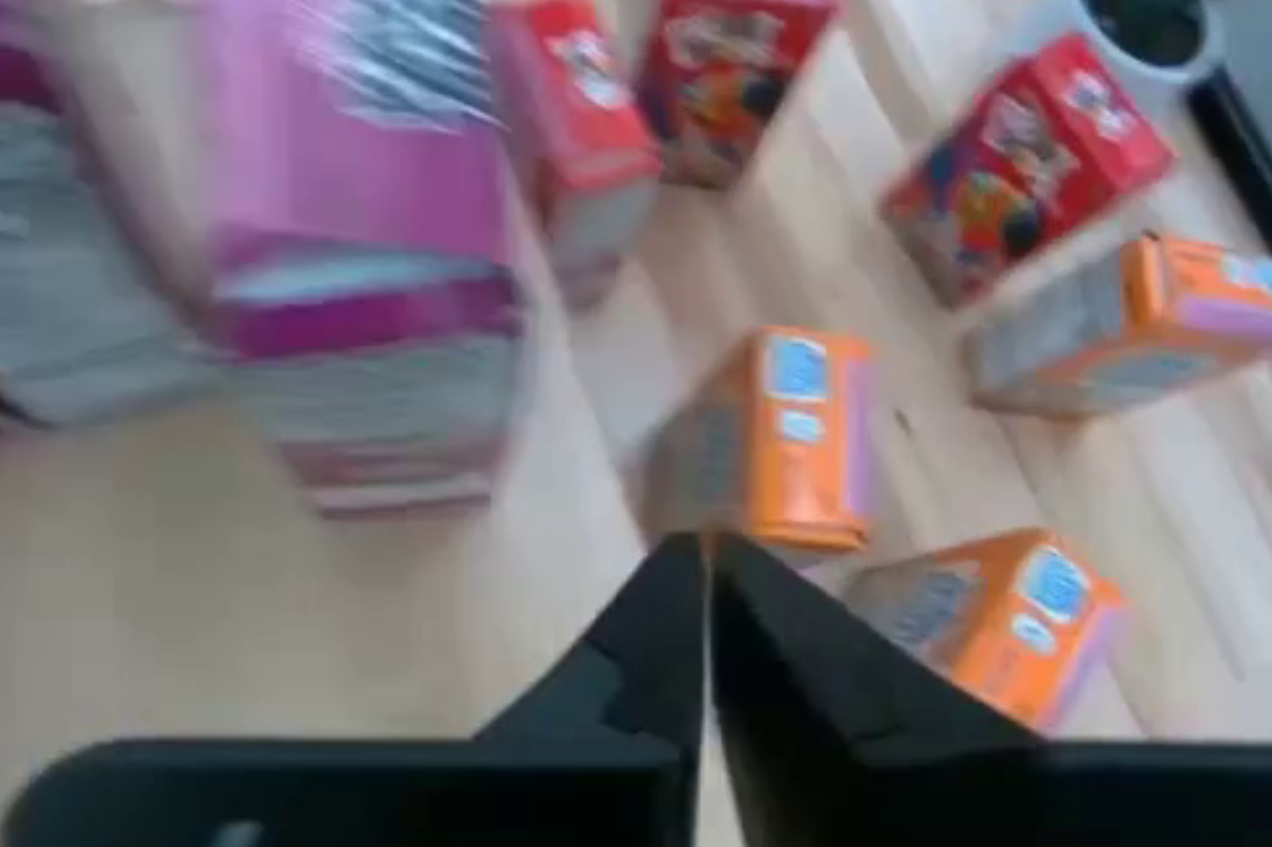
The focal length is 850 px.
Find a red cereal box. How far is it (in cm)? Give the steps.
Location: (583, 148)
Edge pixels: (523, 3), (622, 252)
Span in pixels = √((622 − 523)² + (252 − 3)²) = 268 px
Real span ≈ 9.4 cm
Distance from the camera = focal length × real span / span in pixels = 850 × 9.4 / 268 = 29.8 cm
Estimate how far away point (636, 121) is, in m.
0.286
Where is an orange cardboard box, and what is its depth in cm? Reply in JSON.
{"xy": [764, 449], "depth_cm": 26.5}
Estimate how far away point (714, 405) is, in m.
0.312
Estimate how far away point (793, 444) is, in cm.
26.0
